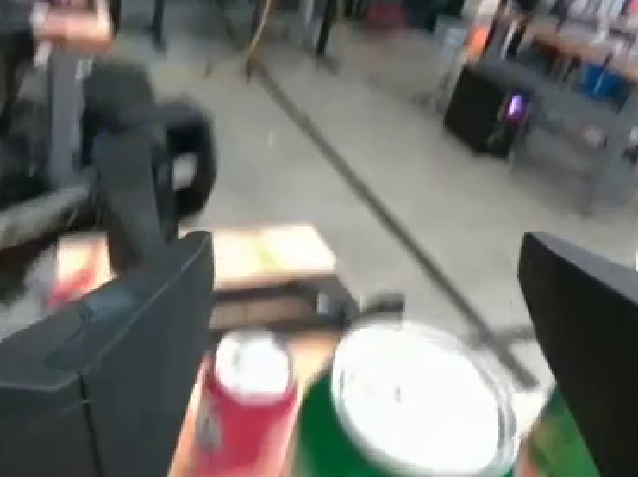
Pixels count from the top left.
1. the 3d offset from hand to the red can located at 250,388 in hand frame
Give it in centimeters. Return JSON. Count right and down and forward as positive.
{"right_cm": -6.1, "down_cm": 20.3, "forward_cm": 18.8}
